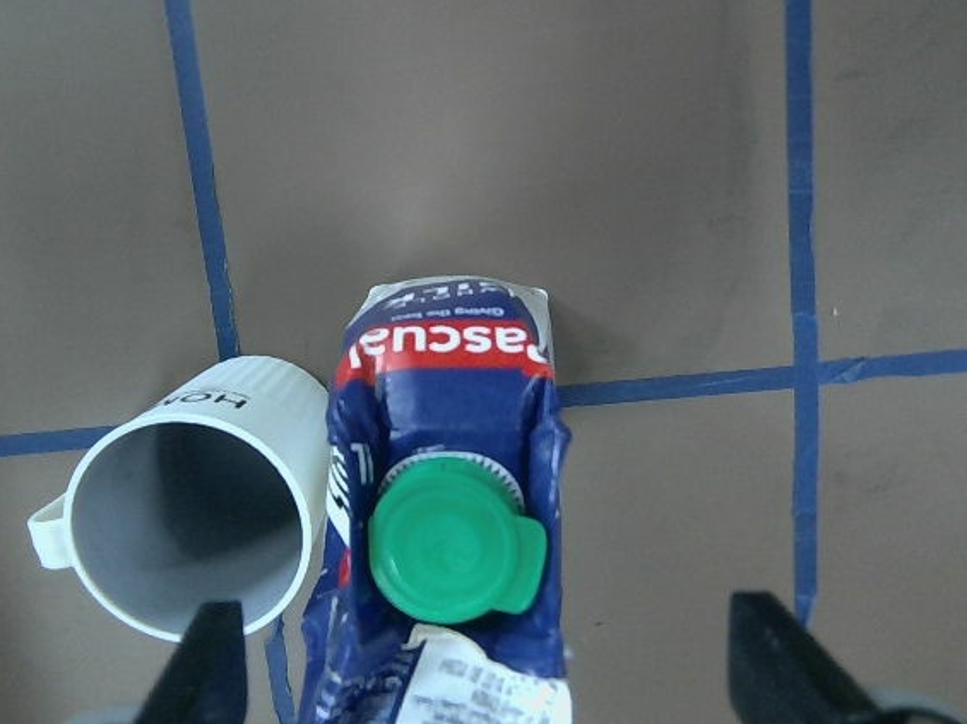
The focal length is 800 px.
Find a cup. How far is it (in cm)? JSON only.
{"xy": [192, 505], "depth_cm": 34.1}
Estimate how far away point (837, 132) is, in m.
0.313
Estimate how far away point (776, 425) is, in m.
0.339
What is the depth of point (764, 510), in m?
0.347
